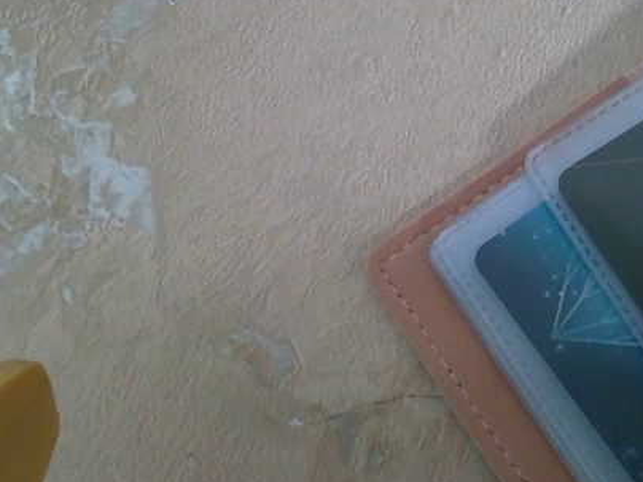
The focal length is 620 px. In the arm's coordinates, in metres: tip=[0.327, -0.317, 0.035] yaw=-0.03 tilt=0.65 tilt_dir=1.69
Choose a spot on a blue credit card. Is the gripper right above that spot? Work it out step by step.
Blue credit card: at (570, 295)
Spot straight below the gripper: (364, 362)
Gap right in the picture ≈ 0.034 m
Gap up in the picture ≈ 0.012 m
Picture right, in the arm's axes = (cos(yaw), sin(yaw)) = (cos(-0.03), sin(-0.03)) = (1.000, -0.030)
Picture up, in the arm's axes = (-sin(yaw), cos(yaw)) = (0.030, 1.000)
Move = gap right × picture right + gap up × picture up = 0.034 × (1.000, -0.030) + 0.012 × (0.030, 1.000) = (0.034, 0.011) m
New position = tip + move = (0.327, -0.317) + (0.034, 0.011) = (0.361, -0.306) m
Length of the move = √(0.034² + 0.011²) = 0.036 m
Lined up (within 0.02 m)? 0.036 ≥ 0.02, so no
